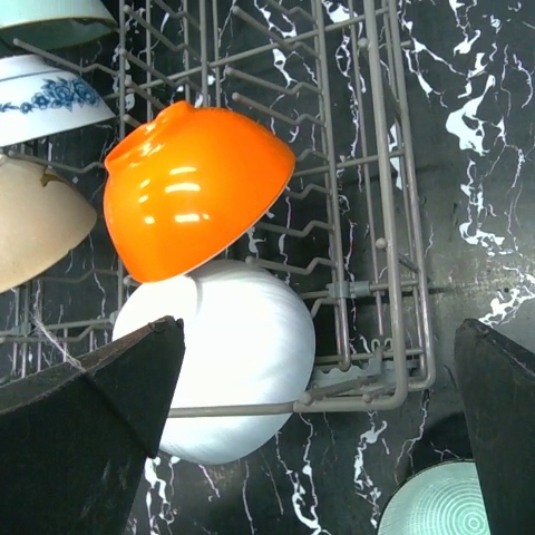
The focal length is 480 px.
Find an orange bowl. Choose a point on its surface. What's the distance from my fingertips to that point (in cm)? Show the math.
Where the fingertips would meet: at (315, 329), depth: about 14.9 cm
Orange bowl: at (200, 167), depth: about 23.8 cm
Ahead = object depth - fingertip depth = 23.8 - 14.9 = 8.9 cm
Right of the fingertips: about -6.2 cm
Down from the fingertips: about -6.9 cm
Total distance = sqrt(ahead^2 + right^2 + down^2) = sqrt(8.9^2 + (-6.2)^2 + (-6.9)^2) = 12.9 cm
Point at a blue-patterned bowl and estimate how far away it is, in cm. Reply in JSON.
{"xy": [26, 100], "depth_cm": 33.5}
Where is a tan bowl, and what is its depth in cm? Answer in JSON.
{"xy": [0, 216], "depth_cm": 30.4}
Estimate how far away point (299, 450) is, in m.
0.36
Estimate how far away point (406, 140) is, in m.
0.36
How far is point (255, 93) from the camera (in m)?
0.41
